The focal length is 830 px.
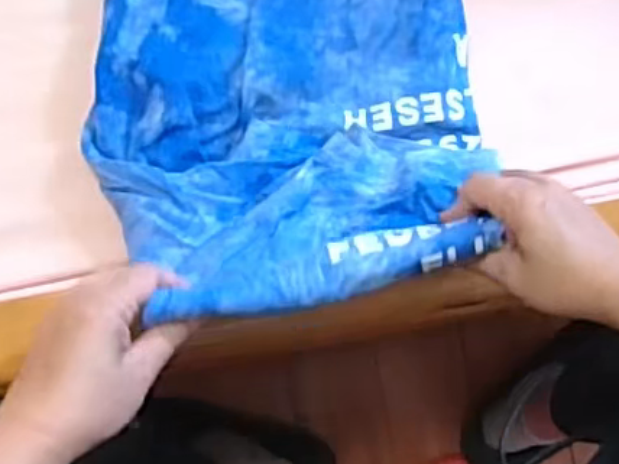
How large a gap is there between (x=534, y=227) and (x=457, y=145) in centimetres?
16.2

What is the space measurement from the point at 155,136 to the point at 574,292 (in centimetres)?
34.3

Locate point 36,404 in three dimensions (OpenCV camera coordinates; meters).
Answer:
(-0.153, 0.098, 0.496)

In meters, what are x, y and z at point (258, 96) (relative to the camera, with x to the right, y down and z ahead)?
(-0.038, -0.105, 0.663)

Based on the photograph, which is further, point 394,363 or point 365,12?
point 394,363

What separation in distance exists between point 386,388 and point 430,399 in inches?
2.40

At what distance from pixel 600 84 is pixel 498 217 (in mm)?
230

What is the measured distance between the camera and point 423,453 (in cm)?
109.7

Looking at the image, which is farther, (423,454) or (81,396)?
(423,454)

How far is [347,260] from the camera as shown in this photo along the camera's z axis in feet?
1.809

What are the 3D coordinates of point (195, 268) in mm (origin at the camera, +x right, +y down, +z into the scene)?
(-80, 27, 620)

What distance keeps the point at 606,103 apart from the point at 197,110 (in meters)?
0.339

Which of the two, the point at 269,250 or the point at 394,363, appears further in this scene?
the point at 394,363

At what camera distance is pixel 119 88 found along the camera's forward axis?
0.669 m

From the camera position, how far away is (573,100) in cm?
69.1

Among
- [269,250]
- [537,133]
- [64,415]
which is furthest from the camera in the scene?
[537,133]

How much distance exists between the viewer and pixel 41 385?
50.5 centimetres

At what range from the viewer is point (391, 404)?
1.116 m

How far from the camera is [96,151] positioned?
66.9 cm

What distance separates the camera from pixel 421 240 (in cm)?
54.9

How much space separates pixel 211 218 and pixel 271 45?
143 millimetres

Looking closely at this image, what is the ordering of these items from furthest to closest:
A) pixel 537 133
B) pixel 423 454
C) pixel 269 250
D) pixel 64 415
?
pixel 423 454 > pixel 537 133 > pixel 269 250 > pixel 64 415

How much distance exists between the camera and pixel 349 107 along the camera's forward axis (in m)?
0.672
